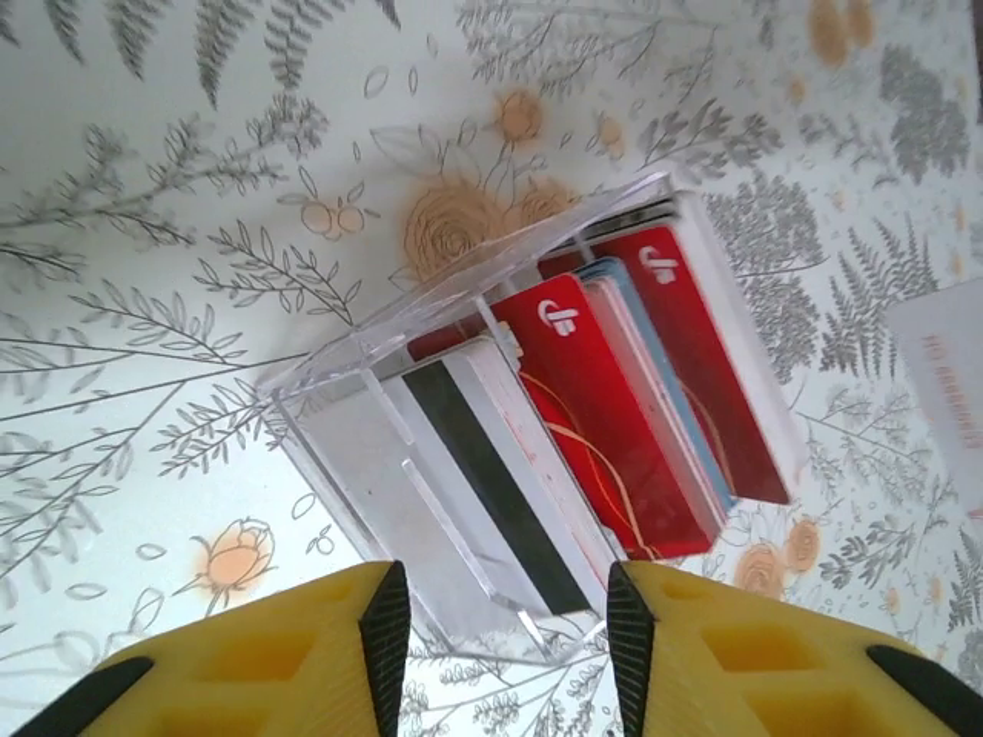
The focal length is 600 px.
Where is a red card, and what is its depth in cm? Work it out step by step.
Pixel: (650, 252)
Edge pixels: (628, 233), (784, 503)
Span in the image = √((784 − 628)² + (503 − 233)²) = 312 px
Physical span ≈ 8.4 cm
Distance = focal length × physical span / span in the image = 600 × 8.4 / 312 = 16.2 cm
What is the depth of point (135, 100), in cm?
15.4
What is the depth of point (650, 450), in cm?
15.9
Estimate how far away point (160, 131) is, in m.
0.16
